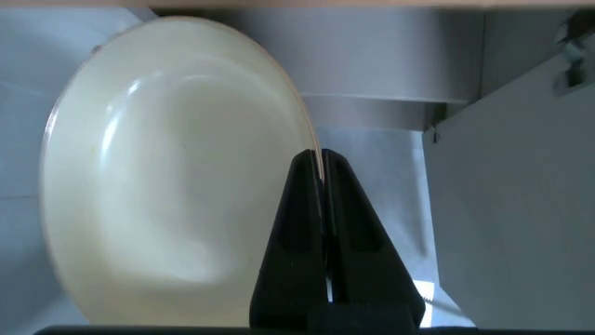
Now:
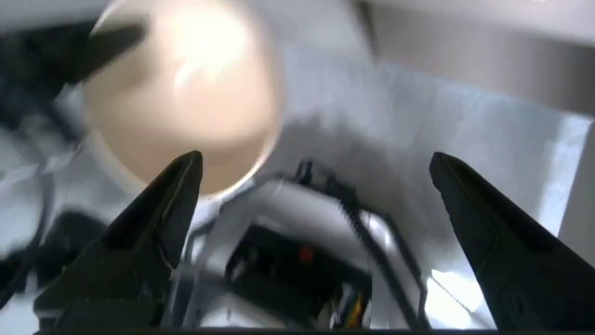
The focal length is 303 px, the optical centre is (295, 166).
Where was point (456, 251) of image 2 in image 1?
hidden
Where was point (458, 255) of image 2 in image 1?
hidden
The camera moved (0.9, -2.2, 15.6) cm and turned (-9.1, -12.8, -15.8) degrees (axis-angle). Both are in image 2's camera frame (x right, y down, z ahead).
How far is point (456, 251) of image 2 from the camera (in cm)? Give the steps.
Match in image 1: hidden, so can't triangulate
Estimated depth ≈ 69.9 cm
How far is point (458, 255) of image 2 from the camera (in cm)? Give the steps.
Match in image 1: hidden, so can't triangulate
Estimated depth ≈ 69.9 cm
